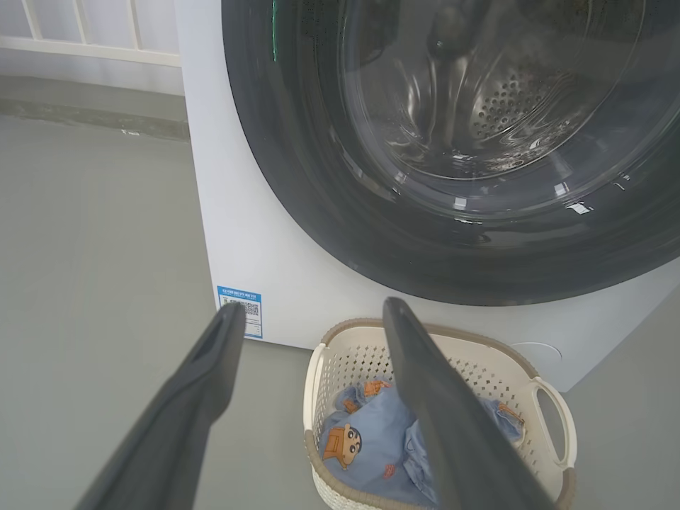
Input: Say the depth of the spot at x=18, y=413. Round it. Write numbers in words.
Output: Forty-five centimetres.
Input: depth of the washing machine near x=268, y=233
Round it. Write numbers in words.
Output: Forty-three centimetres.
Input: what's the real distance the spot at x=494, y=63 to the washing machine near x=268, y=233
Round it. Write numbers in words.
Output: Twenty-nine centimetres.
